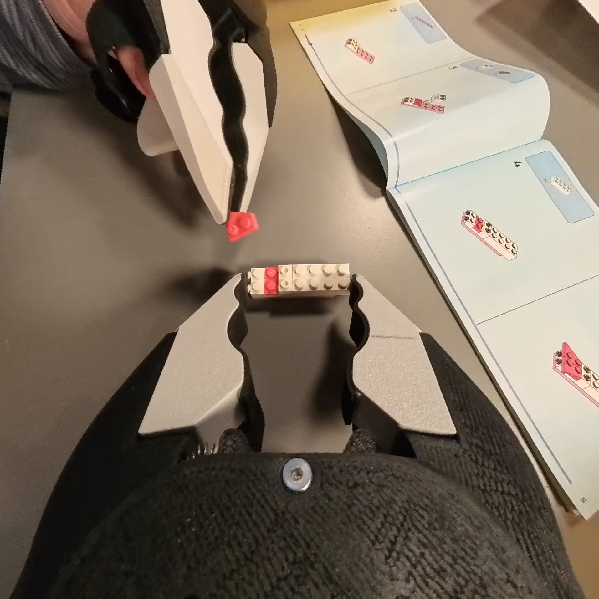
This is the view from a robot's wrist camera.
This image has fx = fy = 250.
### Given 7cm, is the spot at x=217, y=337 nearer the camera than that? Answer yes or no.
No

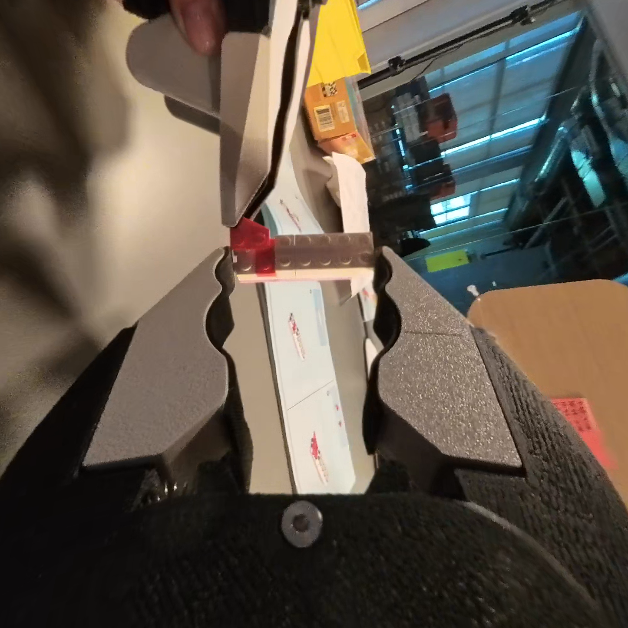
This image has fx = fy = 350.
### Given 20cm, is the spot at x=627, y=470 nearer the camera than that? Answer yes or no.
No

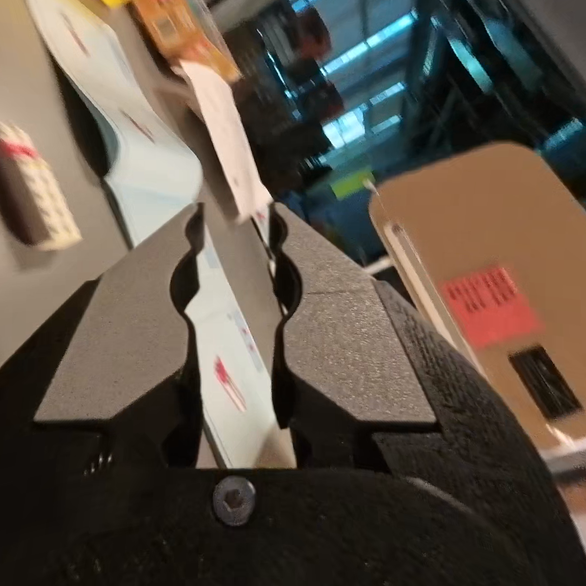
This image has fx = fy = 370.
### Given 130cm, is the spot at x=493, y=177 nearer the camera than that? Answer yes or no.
Yes

